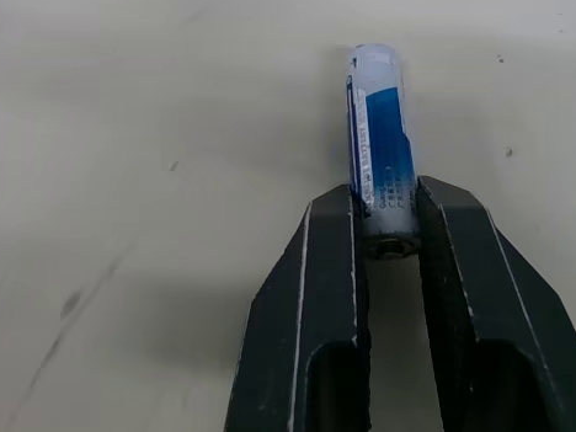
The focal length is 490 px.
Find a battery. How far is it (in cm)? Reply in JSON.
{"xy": [380, 153], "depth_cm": 9.9}
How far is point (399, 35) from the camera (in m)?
0.14
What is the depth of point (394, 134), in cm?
10.1
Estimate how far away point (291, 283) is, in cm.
6.7
